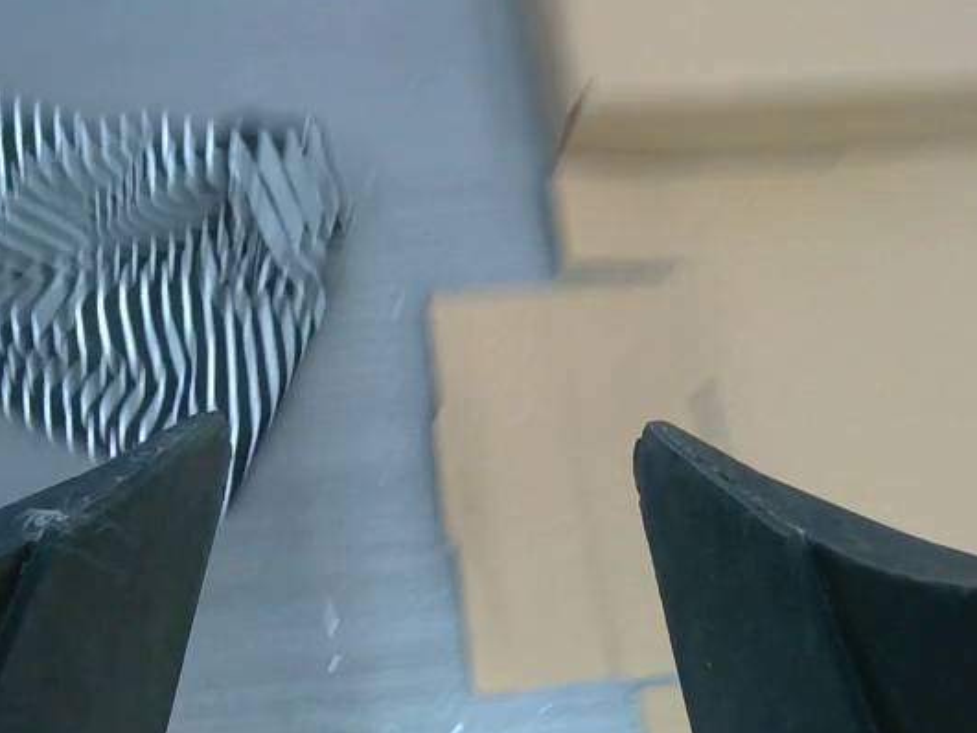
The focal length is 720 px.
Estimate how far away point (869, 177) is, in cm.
39.5
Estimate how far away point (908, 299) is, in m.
0.368
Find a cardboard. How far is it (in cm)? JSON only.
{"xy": [554, 376], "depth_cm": 34.6}
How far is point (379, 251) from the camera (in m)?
0.367
